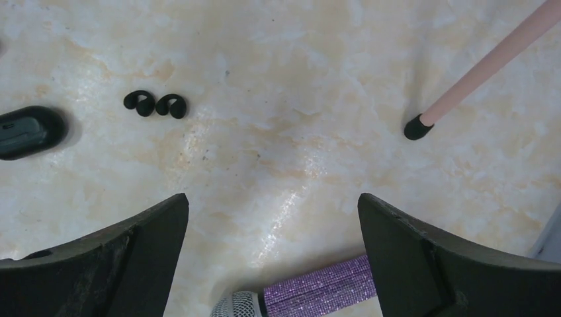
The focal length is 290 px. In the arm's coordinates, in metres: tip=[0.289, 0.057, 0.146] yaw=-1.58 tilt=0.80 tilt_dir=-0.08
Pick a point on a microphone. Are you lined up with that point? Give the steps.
Microphone: pixel (328, 290)
Going straight down, the gripper lands at: (265, 171)
Gap right in the picture ≈ 0.057 m
Gap up in the picture ≈ -0.107 m
Picture right, in the arm's axes = (cos(yaw), sin(yaw)) = (cos(-1.58), sin(-1.58)) = (-0.009, -1.000)
Picture up, in the arm's axes = (-sin(yaw), cos(yaw)) = (1.000, -0.009)
Move = gap right * picture right + gap up * picture up = 0.057 * (-0.009, -1.000) + (-0.107) * (1.000, -0.009) = (-0.108, -0.056) m
New position = tip + move = (0.289, 0.057) + (-0.108, -0.056) = (0.181, 0.001) m
Length of the move = sqrt((-0.108)^2 + (-0.056)^2) = 0.122 m
Lined up (within 0.02 m)? 0.122 >= 0.02, so no
